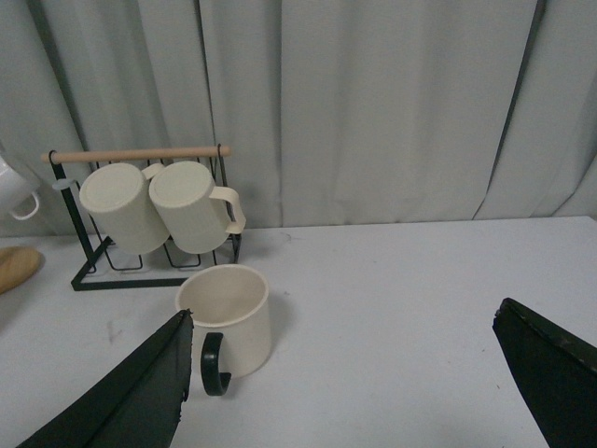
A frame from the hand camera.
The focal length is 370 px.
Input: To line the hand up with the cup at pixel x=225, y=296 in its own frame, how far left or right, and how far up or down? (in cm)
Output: 9.7 cm to the left, 22.1 cm down
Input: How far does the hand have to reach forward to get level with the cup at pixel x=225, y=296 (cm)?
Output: approx. 26.6 cm
